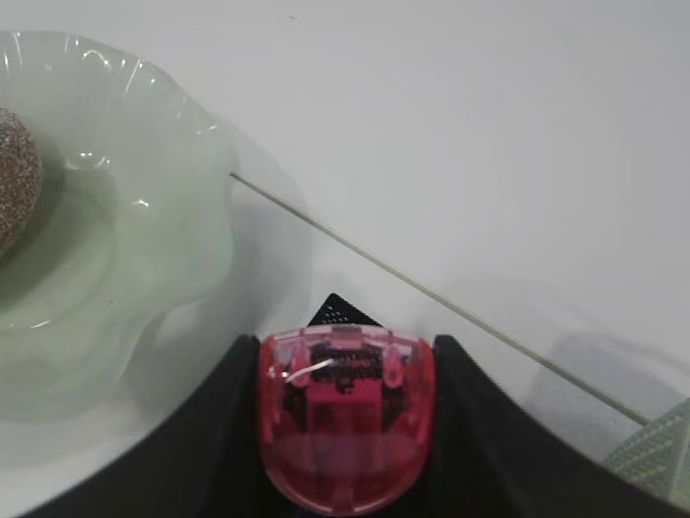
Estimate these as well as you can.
Estimate the distance from the camera to the spot at column 673, row 477. A rough figure will do.
=> 18 cm
Estimate the distance from the camera to the red translucent pencil sharpener at column 345, row 426. A rough figure will do.
=> 11 cm
Estimate the distance from the camera to the spot at column 298, row 360. A rough figure will do.
=> 11 cm
Estimate the distance from the camera to the spot at column 514, row 204. A rough figure will do.
=> 36 cm
